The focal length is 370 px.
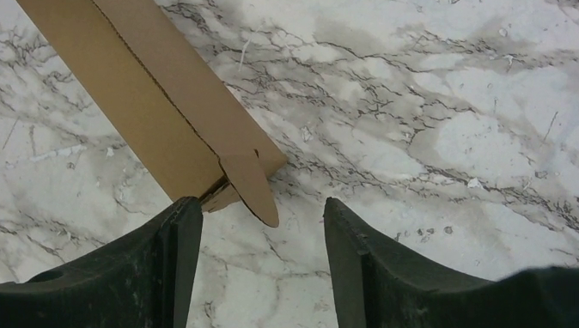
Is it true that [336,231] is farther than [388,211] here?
No

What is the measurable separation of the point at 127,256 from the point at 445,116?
0.242 m

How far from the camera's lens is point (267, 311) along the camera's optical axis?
27.8cm

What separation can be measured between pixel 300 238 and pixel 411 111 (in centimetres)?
12.2

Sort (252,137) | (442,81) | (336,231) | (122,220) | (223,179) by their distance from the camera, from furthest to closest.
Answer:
(122,220)
(442,81)
(252,137)
(223,179)
(336,231)

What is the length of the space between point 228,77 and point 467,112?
178mm

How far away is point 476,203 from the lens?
0.865 ft

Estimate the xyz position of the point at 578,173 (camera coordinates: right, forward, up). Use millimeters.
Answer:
(195, 257, -6)

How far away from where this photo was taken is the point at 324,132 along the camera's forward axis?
27.8cm

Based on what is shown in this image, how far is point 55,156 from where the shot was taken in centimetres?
30.3

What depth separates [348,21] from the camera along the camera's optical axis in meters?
0.279

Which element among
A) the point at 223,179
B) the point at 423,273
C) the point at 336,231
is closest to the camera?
the point at 423,273

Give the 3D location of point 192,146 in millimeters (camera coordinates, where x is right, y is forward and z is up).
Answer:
(-51, 193, 9)

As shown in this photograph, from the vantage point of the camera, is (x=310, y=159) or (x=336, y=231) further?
(x=310, y=159)

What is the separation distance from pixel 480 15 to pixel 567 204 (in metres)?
0.144

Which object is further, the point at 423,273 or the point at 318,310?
the point at 318,310

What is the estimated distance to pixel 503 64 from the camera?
0.265 meters

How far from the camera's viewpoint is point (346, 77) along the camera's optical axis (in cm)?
27.8

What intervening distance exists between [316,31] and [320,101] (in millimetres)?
54

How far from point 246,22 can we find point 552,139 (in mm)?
235

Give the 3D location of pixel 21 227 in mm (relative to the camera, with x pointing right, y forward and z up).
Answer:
(-227, 305, -54)

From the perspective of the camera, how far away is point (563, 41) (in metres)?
0.261

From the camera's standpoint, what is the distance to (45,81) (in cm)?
30.7
